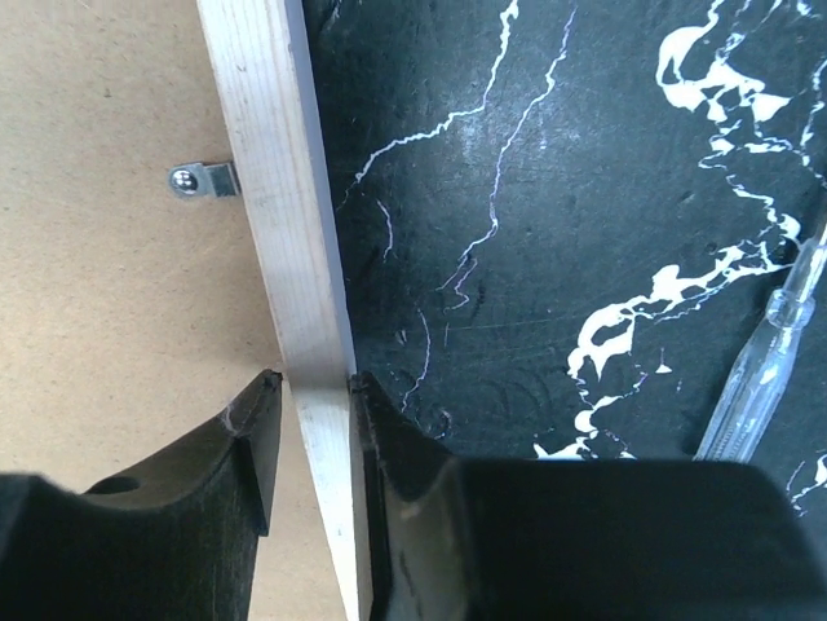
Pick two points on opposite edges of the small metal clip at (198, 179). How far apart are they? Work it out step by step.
True size ≈ 1.5 cm
Edge pixels: (168, 179), (237, 179)
Size in pixels = 237 − 168 = 69 px
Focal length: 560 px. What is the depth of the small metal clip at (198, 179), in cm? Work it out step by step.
Depth = focal length × true size ÷ size in pixels = 560 × 1.5 ÷ 69 = 12.2 cm
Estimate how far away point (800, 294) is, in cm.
13.7
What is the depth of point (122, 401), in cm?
16.8
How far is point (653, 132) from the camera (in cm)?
12.2
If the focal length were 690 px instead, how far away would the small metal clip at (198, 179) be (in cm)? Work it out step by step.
Depth = focal length × true size ÷ size in pixels = 690 × 1.5 ÷ 69 = 15.0 cm
